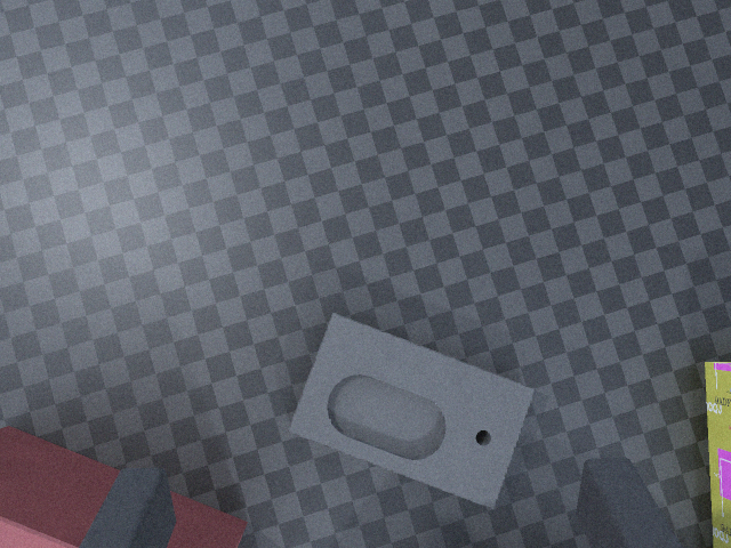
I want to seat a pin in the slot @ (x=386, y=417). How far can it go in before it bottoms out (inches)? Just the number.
0.2
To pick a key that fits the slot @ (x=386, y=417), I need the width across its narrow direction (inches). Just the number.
1.0
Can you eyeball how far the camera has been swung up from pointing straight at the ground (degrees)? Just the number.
5
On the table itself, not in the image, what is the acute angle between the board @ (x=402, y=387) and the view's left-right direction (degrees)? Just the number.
21
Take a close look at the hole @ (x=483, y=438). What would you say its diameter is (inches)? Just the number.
0.2
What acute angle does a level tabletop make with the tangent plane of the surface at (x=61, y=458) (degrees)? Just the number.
90
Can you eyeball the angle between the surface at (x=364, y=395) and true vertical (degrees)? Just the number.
90
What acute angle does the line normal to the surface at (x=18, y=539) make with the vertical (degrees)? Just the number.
0
